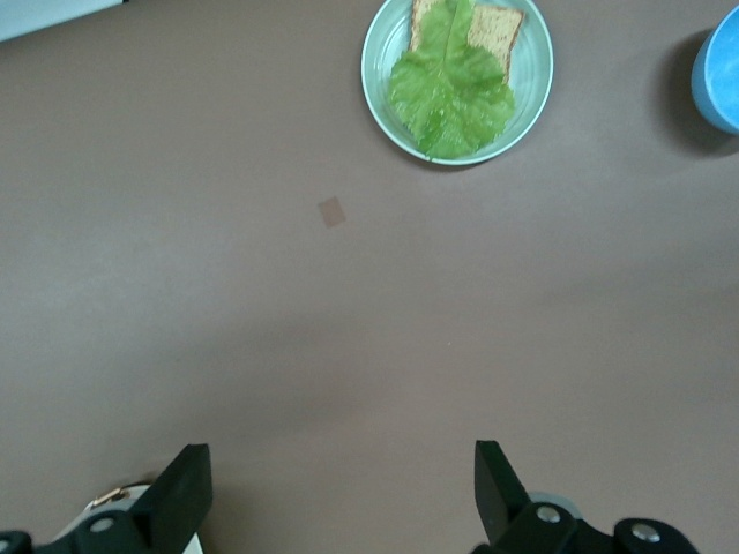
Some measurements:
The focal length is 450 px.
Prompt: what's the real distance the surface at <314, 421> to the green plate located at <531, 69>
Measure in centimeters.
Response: 46.2 cm.

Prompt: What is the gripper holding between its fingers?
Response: The gripper isn't holding anything; its black fingers are apart with nothing between them.

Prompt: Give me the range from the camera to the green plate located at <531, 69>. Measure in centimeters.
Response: 47.4 cm.

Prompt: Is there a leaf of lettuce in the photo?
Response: Yes, there is a green lettuce leaf lying on top of bread.

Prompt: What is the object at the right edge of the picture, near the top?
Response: It is a blue cup or bowl, partly cut off by the edge of the picture.

